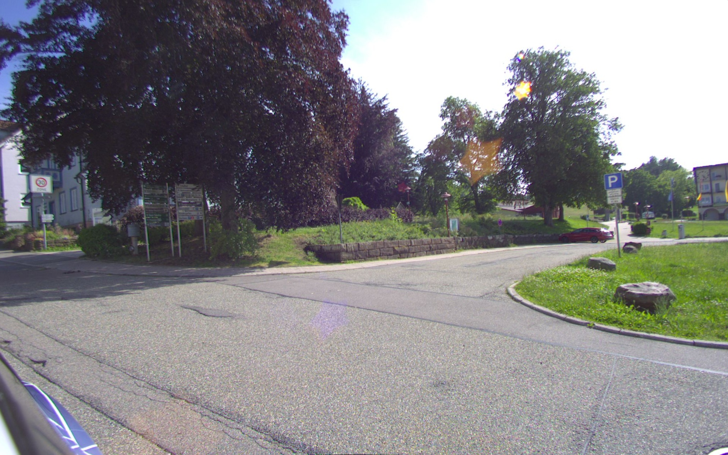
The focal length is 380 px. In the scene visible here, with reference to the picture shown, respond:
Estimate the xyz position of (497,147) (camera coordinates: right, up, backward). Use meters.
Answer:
(16.71, 9.21, -45.38)

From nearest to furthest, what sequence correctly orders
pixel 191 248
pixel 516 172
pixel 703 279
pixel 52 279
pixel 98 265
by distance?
1. pixel 703 279
2. pixel 52 279
3. pixel 98 265
4. pixel 191 248
5. pixel 516 172

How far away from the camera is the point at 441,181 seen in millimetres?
68741

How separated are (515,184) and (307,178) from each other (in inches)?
1280

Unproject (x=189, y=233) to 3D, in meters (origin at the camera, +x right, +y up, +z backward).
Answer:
(-8.38, -0.36, -18.69)

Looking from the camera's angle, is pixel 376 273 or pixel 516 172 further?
pixel 516 172

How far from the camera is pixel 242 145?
14.3 m

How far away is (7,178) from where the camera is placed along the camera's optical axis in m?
33.7

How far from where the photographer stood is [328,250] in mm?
15372

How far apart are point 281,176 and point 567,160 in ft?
110

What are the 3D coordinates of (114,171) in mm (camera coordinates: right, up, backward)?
(-8644, 1870, -13428)

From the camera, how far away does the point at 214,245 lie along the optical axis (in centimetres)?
1539

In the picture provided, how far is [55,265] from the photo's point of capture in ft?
45.0

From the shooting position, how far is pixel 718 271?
877 cm

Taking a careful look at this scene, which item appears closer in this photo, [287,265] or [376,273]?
[376,273]

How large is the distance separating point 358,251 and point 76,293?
958 centimetres

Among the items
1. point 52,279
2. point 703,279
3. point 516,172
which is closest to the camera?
point 703,279

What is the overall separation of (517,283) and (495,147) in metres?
40.6

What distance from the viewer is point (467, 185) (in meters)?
76.3

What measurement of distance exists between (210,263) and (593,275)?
38.2 feet

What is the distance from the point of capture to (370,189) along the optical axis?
56495 mm

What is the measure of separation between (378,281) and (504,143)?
33.7 m
